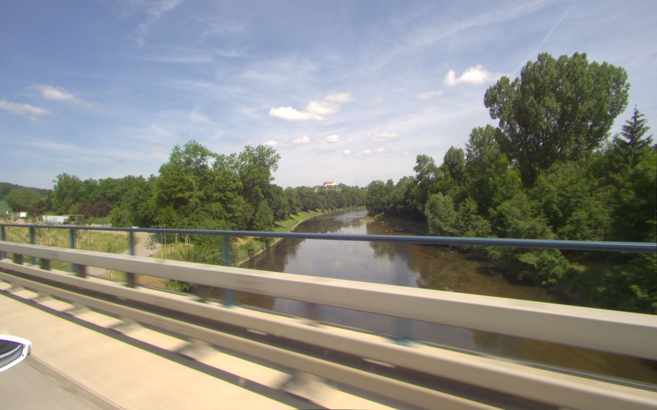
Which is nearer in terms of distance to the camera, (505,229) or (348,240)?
(348,240)

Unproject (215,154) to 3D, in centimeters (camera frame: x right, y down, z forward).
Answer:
(-2534, -1205, 7470)

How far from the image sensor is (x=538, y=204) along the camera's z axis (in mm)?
46610

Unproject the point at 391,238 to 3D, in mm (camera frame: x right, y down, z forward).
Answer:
(603, 251, 3207)

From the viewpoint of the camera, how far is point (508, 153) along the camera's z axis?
69.4 metres

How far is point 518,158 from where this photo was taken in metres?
70.7

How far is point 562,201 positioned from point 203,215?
64.2m

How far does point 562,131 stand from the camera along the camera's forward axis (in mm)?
58593

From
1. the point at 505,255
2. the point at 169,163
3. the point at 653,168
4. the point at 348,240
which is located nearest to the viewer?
the point at 348,240

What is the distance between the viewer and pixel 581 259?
43.5 m

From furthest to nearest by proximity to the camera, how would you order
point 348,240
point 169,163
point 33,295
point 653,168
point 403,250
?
point 169,163, point 653,168, point 33,295, point 348,240, point 403,250

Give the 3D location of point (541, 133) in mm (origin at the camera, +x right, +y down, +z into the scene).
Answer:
(39502, -13996, 62528)

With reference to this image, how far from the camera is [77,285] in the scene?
3.96 m

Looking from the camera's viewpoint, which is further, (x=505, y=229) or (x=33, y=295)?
(x=505, y=229)

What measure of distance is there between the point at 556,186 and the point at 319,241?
53.9m

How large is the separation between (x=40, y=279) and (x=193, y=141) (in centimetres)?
7412

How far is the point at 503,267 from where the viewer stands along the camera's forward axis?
48.0 m

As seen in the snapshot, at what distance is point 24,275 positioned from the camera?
5174mm

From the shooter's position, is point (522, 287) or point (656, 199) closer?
point (656, 199)

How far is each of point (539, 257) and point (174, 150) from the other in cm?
6796

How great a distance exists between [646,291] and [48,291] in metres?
34.1

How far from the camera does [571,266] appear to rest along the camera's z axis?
4160 cm

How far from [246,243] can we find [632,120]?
6705 centimetres
